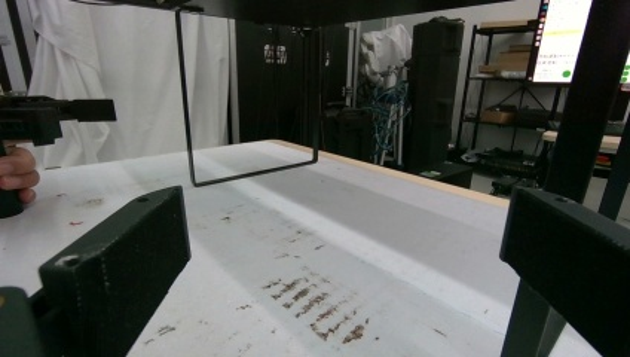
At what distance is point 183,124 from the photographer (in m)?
1.814

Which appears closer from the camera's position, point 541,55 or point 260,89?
point 541,55

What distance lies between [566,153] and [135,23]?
194.9 centimetres

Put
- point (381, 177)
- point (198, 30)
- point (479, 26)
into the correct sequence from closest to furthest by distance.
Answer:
point (381, 177)
point (198, 30)
point (479, 26)

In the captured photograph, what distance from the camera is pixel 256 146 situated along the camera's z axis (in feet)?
2.081

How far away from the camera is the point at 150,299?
7.4cm

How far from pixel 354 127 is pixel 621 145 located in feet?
6.272

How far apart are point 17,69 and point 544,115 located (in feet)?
10.542

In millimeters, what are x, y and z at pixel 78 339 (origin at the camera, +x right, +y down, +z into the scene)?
(-40, 27, 54)

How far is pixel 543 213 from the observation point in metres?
0.077

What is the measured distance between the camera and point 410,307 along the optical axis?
20.0cm

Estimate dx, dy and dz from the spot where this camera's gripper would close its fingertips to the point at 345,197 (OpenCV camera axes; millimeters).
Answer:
(27, 16, 267)

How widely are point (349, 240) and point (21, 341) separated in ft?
0.819

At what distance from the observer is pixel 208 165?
0.498 m

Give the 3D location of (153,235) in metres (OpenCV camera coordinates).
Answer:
(-0.038, 0.014, 0.076)

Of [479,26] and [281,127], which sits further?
[479,26]

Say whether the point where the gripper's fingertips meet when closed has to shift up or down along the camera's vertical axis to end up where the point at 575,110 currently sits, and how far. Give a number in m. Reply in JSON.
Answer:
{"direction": "up", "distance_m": 0.029}

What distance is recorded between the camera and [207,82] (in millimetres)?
1825

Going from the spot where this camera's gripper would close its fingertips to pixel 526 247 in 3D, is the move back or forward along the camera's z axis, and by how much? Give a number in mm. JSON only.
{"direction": "back", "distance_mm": 31}

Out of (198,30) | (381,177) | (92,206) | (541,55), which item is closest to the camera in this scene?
(92,206)

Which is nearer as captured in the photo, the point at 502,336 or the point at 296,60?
the point at 502,336

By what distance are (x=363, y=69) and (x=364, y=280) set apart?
8.926ft

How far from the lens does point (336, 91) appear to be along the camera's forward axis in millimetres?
2501

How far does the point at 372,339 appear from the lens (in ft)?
0.573

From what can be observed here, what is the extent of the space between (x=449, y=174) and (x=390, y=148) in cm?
87.2

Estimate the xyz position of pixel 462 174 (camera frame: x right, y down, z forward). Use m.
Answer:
(0.788, -0.016, 1.715)

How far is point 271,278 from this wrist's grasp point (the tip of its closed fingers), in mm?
135
